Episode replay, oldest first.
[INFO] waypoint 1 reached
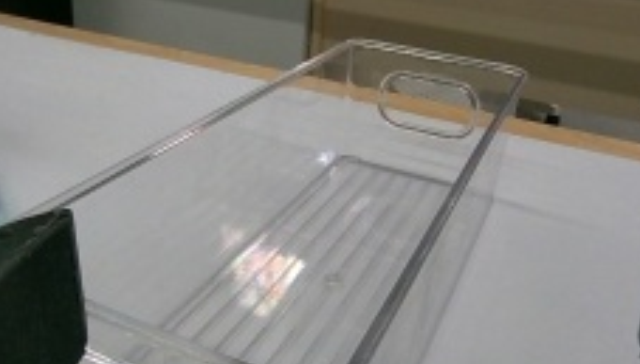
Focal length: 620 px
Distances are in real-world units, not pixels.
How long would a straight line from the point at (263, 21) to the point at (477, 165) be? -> Straight line: 146.7 cm.
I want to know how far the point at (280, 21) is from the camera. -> It's 158.4 cm away.
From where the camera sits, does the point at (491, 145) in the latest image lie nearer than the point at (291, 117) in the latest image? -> yes
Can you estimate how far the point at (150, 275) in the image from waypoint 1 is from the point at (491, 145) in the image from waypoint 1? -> Around 13.7 cm, point to point.
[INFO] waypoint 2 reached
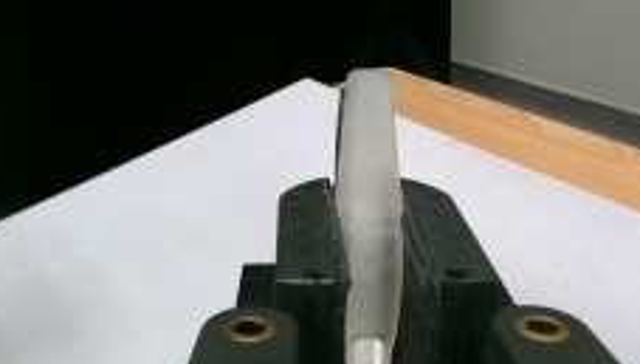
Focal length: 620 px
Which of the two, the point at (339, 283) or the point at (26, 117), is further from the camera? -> The point at (26, 117) is the farther one.
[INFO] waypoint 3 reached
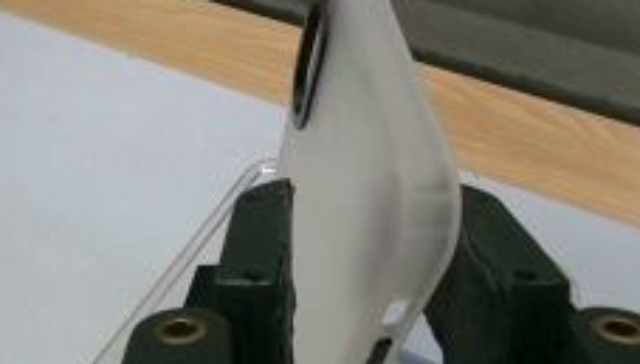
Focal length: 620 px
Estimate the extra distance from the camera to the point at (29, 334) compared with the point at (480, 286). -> That's about 14.5 cm.
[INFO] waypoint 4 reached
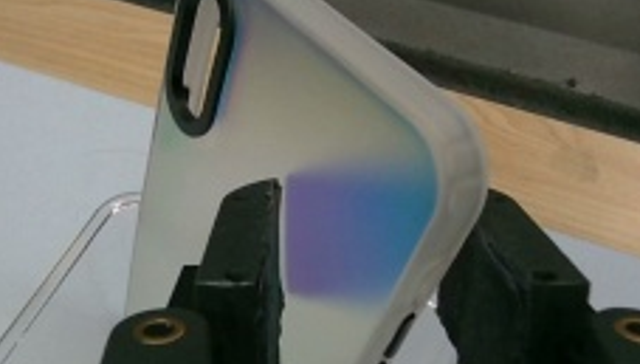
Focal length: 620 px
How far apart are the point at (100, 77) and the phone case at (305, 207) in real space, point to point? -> Just about 25.6 cm.
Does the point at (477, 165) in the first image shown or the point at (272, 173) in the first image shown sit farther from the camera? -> Farther: the point at (272, 173) in the first image shown
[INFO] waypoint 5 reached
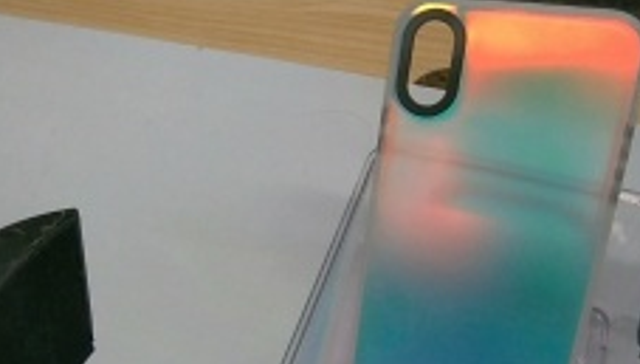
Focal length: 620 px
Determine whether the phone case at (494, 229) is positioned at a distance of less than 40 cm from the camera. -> yes
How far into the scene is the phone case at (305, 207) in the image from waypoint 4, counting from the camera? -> About 11.2 cm from the camera.
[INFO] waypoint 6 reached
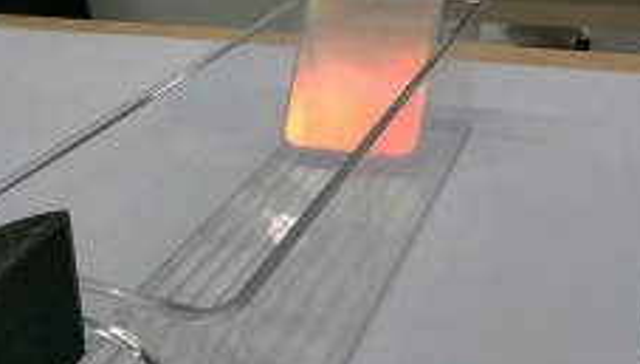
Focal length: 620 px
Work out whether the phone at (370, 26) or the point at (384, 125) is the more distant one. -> The phone at (370, 26) is the farther one.
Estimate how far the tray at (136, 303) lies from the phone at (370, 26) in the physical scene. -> About 23.1 cm apart.
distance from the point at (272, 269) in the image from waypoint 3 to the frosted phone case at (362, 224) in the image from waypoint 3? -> Around 2.1 cm.
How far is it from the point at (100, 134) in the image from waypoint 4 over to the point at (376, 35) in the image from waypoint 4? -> Around 118.9 cm, point to point.
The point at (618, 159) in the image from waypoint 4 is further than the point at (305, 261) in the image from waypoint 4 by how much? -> 20.8 cm farther.
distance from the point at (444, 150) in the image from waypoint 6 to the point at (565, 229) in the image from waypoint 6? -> Just about 6.3 cm.
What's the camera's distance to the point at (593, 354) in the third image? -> It's about 6.5 cm away.
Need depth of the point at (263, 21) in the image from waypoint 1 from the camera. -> Estimated at 160.2 cm.
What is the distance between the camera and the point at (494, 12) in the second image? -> Roughly 166.8 cm from the viewpoint.
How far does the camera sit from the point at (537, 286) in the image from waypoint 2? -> Approximately 34.2 cm.
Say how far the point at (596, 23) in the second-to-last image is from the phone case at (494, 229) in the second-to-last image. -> Estimated: 6.6 cm.
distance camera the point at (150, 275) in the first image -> It's about 21.6 cm away.
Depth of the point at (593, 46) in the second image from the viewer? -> Around 148.4 cm.
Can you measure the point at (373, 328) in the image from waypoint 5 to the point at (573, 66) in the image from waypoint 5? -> The distance is about 10.4 cm.
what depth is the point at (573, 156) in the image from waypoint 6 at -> Roughly 31.7 cm.
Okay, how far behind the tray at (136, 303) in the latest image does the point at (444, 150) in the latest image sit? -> Estimated 15.7 cm.
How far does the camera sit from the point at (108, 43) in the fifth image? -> 37.7 cm, roughly.
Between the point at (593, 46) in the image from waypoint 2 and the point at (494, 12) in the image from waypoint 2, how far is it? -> I get 29.2 cm.
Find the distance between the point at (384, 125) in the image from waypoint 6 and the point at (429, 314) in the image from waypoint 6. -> roughly 7.5 cm
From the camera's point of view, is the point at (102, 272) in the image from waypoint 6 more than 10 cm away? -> yes
